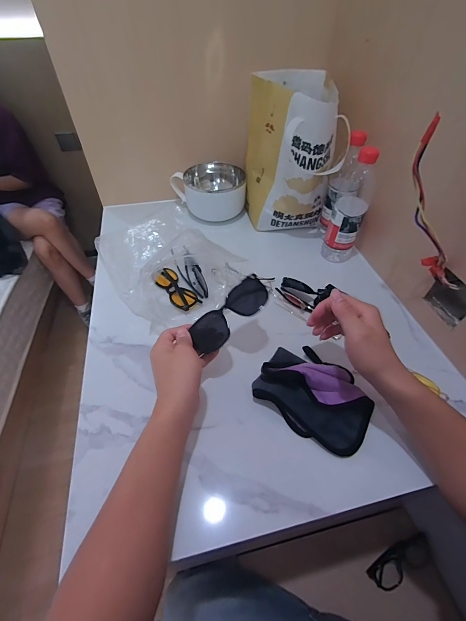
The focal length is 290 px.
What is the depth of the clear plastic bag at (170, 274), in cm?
62.5
